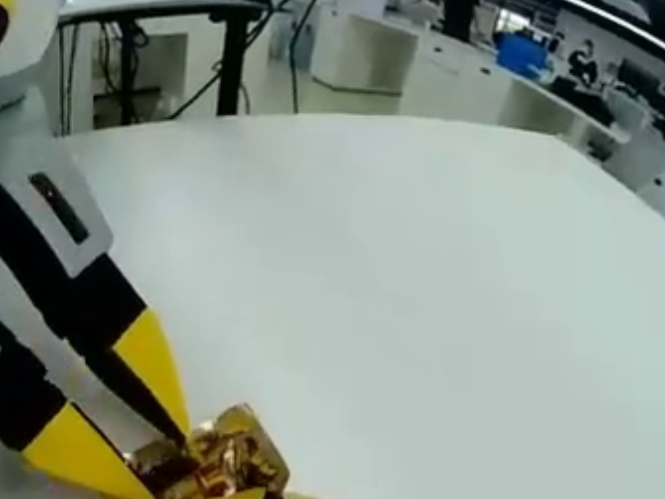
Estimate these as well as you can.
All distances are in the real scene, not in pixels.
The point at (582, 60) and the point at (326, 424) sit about 218 in from each other.
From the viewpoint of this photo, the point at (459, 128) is 24 in away.
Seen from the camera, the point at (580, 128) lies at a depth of 99 in.
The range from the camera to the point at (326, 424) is 6 in.
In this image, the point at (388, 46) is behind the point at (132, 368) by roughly 126 in.
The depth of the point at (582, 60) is 161 in.
